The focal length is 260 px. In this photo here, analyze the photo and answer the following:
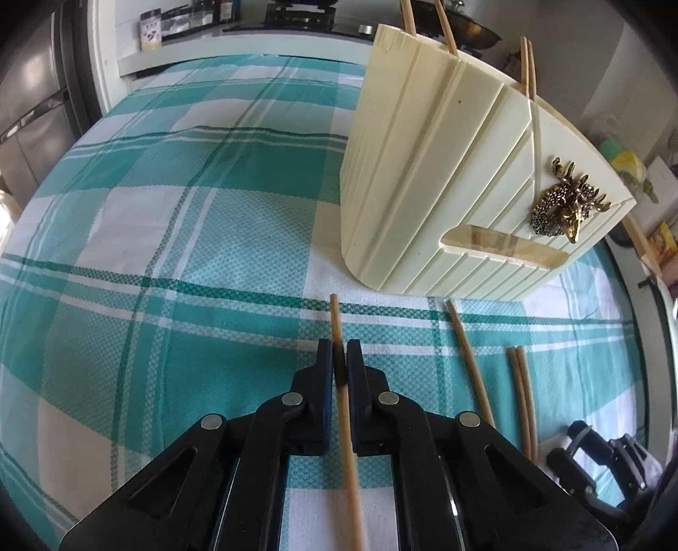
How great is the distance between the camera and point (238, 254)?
145 millimetres

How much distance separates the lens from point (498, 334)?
0.150m

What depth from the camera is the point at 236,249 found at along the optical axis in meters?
0.146

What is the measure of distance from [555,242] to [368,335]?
114 millimetres

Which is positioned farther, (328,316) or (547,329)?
(547,329)

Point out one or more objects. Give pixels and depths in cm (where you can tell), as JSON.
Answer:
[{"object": "chopstick", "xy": [344, 407]}, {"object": "checked cloth", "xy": [170, 297], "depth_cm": 12.4}, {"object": "cream holder", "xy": [445, 178], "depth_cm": 7.8}]

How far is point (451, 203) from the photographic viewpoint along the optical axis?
3.43 inches

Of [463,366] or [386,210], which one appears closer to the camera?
[386,210]

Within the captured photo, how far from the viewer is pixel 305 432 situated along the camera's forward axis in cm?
6.8

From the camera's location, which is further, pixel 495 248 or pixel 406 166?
pixel 495 248

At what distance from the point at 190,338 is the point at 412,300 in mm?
126

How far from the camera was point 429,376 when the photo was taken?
12.9 centimetres

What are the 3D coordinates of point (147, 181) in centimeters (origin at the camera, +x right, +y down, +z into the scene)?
(-15.4, -8.1, 16.1)

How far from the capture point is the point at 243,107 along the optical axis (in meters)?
0.235

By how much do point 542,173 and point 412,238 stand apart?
62 mm

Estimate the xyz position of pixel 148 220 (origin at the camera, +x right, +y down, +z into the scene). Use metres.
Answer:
(-0.132, -0.042, 0.145)

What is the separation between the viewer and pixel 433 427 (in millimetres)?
69

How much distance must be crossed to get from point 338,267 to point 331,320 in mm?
34
